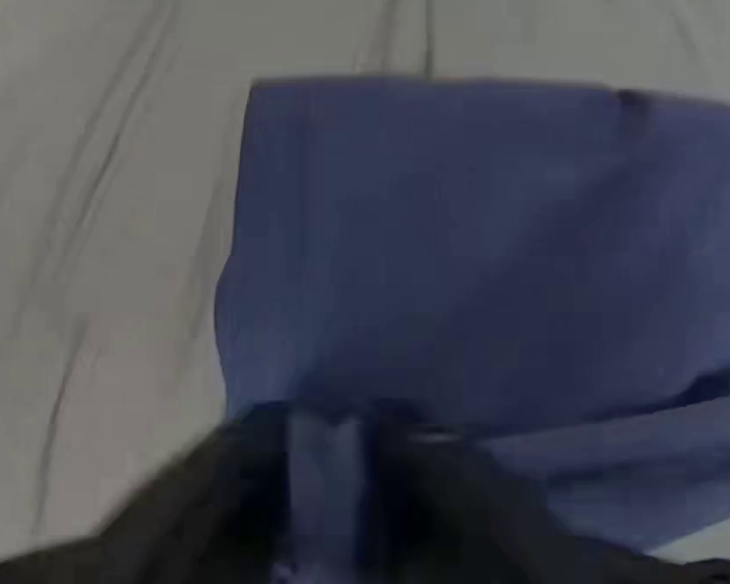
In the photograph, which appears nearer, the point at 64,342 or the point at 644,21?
the point at 64,342

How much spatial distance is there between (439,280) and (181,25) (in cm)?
14.5

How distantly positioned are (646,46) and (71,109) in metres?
0.253

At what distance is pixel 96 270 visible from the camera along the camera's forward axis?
0.494 feet

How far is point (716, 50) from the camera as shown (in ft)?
0.626

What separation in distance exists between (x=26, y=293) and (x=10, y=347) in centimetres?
2.0

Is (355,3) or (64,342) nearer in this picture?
(64,342)

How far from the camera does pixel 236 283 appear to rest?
0.496 feet

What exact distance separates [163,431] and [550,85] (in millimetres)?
187

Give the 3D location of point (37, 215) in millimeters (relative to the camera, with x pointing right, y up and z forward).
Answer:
(-119, 24, 153)

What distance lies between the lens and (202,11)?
17.6 centimetres

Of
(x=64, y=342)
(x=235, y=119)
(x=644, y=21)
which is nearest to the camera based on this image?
(x=64, y=342)

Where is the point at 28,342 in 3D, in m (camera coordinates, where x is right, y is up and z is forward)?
(-0.113, -0.022, 0.144)

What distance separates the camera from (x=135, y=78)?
0.549 ft

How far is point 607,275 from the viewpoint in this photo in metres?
0.159

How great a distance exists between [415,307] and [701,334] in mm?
108

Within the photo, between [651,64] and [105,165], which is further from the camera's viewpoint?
[651,64]

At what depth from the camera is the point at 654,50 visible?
18.6 centimetres

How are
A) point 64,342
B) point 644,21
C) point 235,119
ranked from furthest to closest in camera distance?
1. point 644,21
2. point 235,119
3. point 64,342

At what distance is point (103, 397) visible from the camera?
0.468 feet

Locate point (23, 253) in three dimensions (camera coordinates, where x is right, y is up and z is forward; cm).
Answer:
(-12.2, 0.9, 15.0)

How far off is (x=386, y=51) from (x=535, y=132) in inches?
2.56

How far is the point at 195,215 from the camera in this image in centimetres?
15.7
